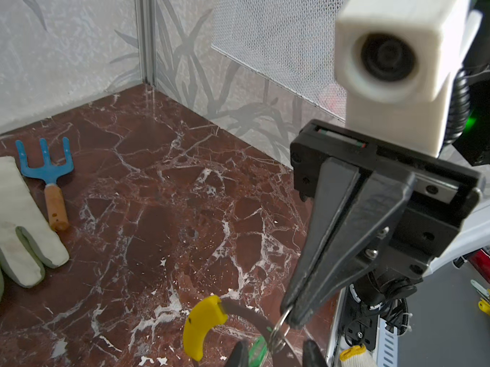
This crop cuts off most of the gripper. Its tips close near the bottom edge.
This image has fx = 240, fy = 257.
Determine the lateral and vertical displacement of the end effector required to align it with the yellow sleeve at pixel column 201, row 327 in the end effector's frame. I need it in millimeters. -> To line the gripper up with the yellow sleeve at pixel column 201, row 327 in its own frame, it should move 48 millimeters left and 45 millimeters down.
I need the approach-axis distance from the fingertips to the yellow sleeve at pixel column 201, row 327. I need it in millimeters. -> 52 millimeters along the approach axis.
